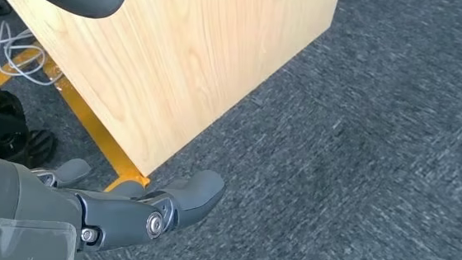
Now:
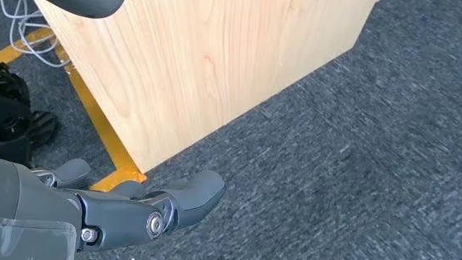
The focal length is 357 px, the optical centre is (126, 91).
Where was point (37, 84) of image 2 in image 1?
[30, 104]
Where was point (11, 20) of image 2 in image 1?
out of view
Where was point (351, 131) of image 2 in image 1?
[341, 107]
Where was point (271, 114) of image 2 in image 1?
[262, 101]
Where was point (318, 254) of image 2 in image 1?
[327, 230]
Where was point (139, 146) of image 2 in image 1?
[138, 149]
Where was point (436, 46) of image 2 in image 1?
[408, 15]
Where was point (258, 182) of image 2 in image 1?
[259, 168]
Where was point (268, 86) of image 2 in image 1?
[255, 74]
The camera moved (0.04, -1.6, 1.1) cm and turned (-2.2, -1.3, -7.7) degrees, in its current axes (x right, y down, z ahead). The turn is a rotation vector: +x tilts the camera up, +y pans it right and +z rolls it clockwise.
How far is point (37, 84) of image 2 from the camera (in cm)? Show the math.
Match in image 1: (30, 104)
Lens distortion: small
Corrected for the turn = (30, 104) rotated by (2.2, 1.3, 7.7) degrees = (39, 78)
Parallax in y = 78 - 84 = -6 px, too small to triangulate
Depth by eye ≈ 95.4 cm
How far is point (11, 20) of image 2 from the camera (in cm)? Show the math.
Match in image 1: out of view, so can't triangulate
Depth by eye ≈ 106.5 cm
